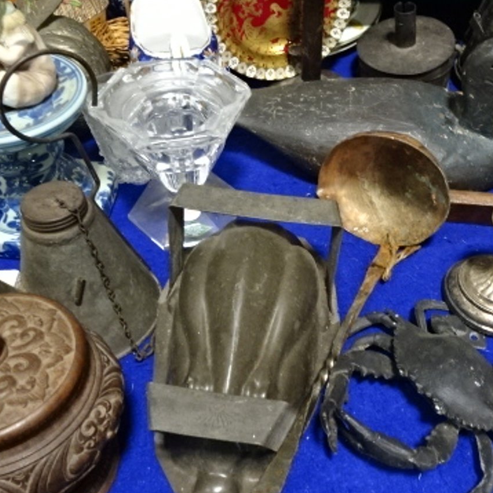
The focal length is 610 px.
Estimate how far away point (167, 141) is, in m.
0.446
